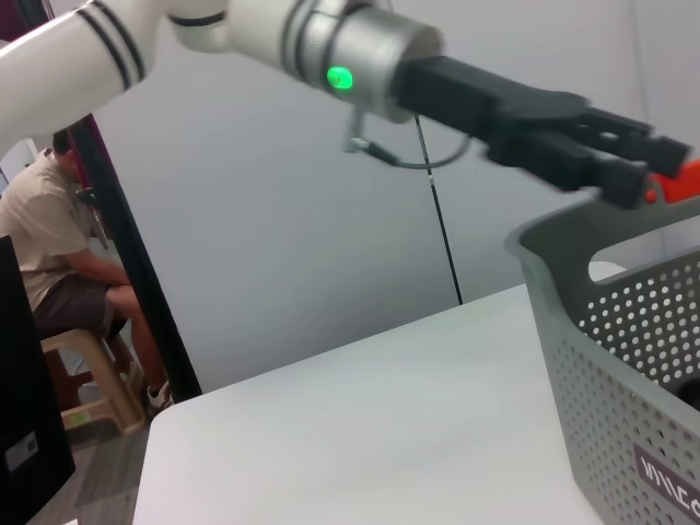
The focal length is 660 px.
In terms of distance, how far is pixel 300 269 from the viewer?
0.878 meters

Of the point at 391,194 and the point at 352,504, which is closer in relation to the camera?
the point at 352,504

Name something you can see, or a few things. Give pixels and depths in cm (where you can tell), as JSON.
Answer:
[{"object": "grey wall", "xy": [275, 242], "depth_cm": 86.2}, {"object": "low stool", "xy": [93, 399], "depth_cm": 229.7}, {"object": "thin dark cable", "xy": [438, 208]}, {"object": "seated person", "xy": [55, 252]}]

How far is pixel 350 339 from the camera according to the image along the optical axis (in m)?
0.915

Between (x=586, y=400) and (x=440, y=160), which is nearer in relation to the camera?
(x=586, y=400)

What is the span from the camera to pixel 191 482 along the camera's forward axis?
0.623 meters

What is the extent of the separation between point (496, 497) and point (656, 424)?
20.5 cm

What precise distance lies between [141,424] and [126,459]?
11.7 cm

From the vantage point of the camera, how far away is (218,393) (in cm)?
78.6

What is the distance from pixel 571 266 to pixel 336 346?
497mm

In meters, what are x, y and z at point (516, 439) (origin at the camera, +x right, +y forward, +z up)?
(0.131, 0.544, -0.141)

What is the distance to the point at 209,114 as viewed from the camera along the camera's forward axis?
2.638 feet

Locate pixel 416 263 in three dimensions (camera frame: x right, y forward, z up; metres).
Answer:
(0.081, 0.894, 0.005)

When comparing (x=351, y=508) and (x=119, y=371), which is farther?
(x=119, y=371)

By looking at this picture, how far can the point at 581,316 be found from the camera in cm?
47.7

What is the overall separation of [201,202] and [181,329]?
0.589ft

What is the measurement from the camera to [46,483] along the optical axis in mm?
871

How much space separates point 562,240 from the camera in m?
0.460
